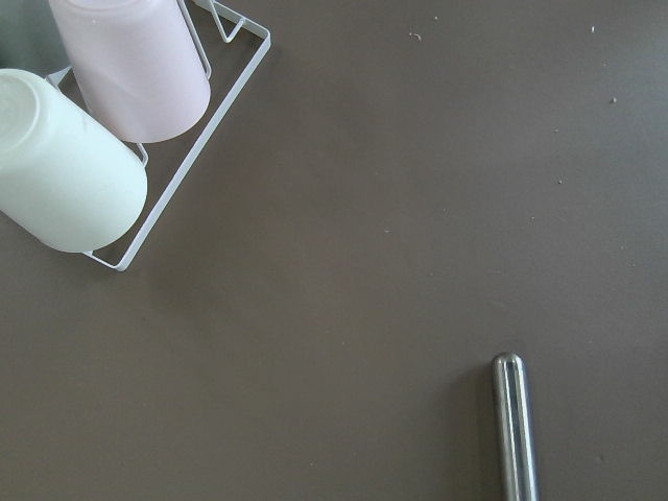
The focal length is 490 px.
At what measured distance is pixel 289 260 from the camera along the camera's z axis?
0.380m

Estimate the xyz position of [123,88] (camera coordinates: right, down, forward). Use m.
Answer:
(-0.114, -0.090, 0.263)

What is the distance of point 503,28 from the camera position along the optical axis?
0.436 meters

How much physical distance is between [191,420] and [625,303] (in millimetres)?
352

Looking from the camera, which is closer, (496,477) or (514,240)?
(496,477)

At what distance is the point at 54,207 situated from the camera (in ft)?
0.820

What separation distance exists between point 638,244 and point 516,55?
0.194 meters

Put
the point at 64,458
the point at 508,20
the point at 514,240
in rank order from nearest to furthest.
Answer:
1. the point at 64,458
2. the point at 514,240
3. the point at 508,20

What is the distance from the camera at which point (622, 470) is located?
367mm

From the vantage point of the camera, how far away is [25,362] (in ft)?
1.148

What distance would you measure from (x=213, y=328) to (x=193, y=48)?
19.4 cm

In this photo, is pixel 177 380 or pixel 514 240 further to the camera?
pixel 514 240

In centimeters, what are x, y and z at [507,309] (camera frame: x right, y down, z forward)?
(13.8, 4.5, 38.6)

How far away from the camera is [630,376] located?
38.3 centimetres

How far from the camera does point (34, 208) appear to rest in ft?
0.808

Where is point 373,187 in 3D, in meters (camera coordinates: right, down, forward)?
(0.032, -0.054, 0.397)

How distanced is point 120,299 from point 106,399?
0.072 metres

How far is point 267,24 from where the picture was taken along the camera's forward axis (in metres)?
0.419

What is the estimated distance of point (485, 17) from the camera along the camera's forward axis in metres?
0.437

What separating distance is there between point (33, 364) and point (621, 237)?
0.470 meters

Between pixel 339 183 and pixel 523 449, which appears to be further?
pixel 339 183

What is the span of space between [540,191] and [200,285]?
28.7cm

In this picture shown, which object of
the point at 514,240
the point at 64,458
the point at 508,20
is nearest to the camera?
the point at 64,458
